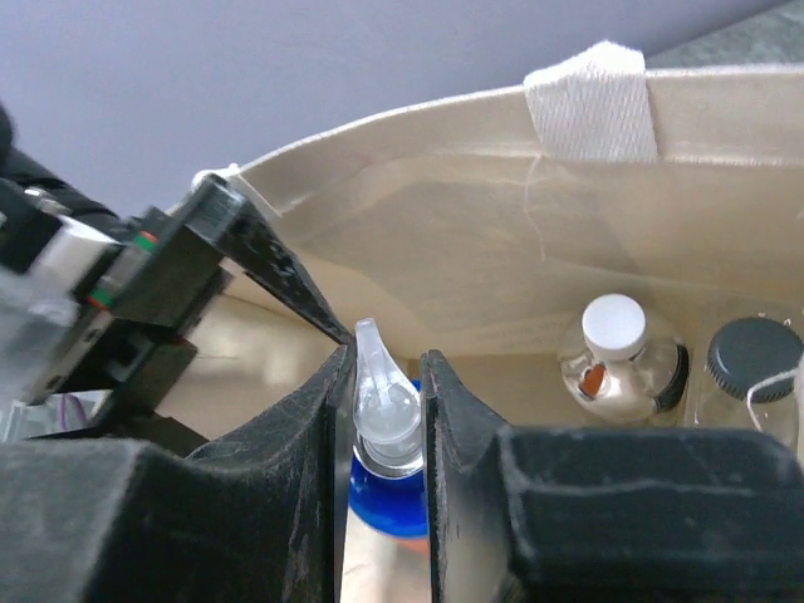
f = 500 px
- need width of the white round cap at (612, 323)
Report lengths in inches.
- 1.2 inches
- Is it the bag at (465, 220) or the dark round cap at (755, 348) that's closer to the camera?
- the dark round cap
